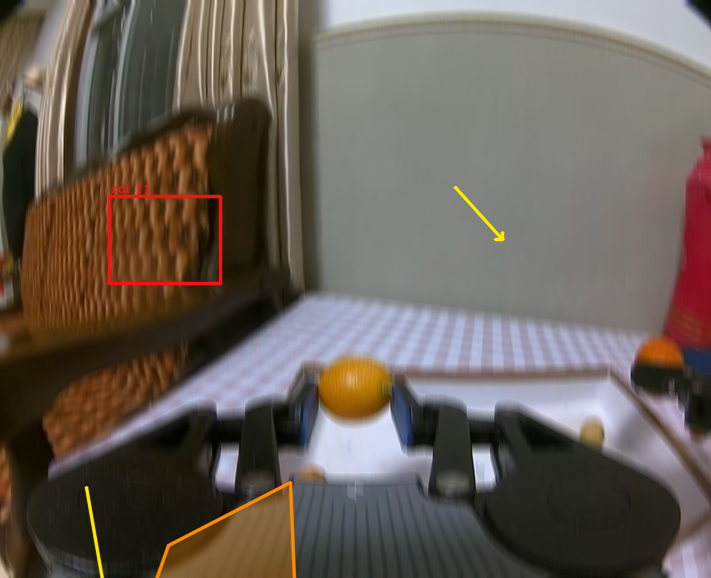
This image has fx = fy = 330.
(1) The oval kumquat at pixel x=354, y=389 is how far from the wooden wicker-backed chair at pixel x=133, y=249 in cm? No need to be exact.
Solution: approx 64 centimetres
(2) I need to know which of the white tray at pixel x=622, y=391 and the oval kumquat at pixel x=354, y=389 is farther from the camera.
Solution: The white tray lies farther out.
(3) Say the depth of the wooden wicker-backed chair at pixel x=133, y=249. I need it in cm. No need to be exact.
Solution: I'd say 56 centimetres.
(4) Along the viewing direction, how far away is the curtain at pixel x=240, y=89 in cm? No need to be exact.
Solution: Roughly 54 centimetres from the viewpoint.
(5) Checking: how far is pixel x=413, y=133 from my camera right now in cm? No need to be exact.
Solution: Pixel x=413, y=133 sits about 53 centimetres away.
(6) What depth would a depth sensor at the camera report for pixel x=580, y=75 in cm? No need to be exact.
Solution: I'd estimate 37 centimetres.
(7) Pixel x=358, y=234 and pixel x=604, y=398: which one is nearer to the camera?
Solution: Should be pixel x=604, y=398.
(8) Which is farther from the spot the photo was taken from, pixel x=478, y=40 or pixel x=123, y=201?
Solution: Pixel x=123, y=201 is farther.
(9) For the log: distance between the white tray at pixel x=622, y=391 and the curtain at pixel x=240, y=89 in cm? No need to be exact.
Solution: That's roughly 79 centimetres.
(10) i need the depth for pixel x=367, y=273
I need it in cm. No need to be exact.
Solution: Its depth is about 65 centimetres.
